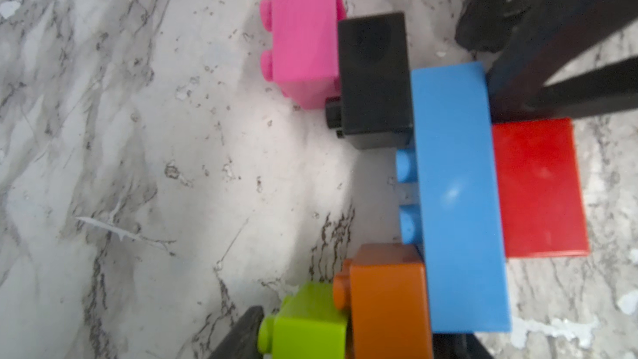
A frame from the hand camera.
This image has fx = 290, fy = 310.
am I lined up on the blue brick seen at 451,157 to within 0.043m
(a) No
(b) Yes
(a) No
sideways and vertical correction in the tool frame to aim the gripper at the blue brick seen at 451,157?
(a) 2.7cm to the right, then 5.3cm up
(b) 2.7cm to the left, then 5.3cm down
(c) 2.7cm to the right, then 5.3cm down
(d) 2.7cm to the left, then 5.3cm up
(a) 2.7cm to the right, then 5.3cm up
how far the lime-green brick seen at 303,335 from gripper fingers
2.2cm.
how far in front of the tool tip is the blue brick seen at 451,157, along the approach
0.5cm.
